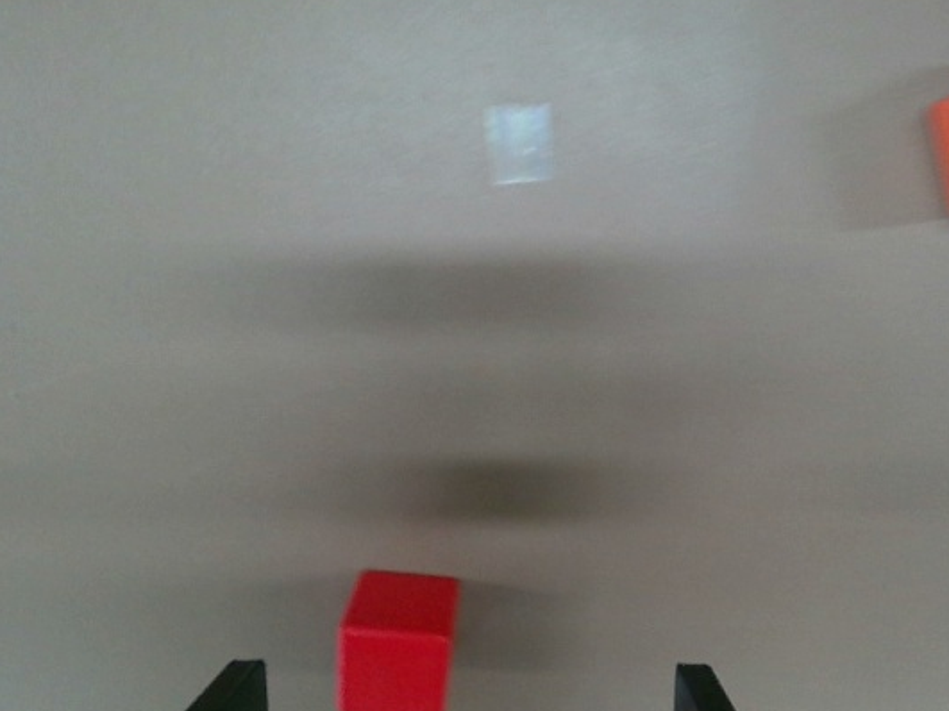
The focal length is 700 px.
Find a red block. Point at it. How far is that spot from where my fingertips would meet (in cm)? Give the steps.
Where the fingertips would meet: at (473, 678), depth ~ 16.4 cm
Red block: at (397, 647), depth ~ 30.9 cm
Ahead = object depth - fingertip depth = 30.9 - 16.4 = 14.5 cm
Right of the fingertips ~ -4.3 cm
Down from the fingertips ~ 4.1 cm
Total distance = sqrt(ahead**2 + right**2 + down**2) = sqrt(14.5**2 + (-4.3)**2 + 4.1**2) = 15.7 cm
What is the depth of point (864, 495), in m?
0.339
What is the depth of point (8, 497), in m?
0.331
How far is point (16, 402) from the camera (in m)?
0.316
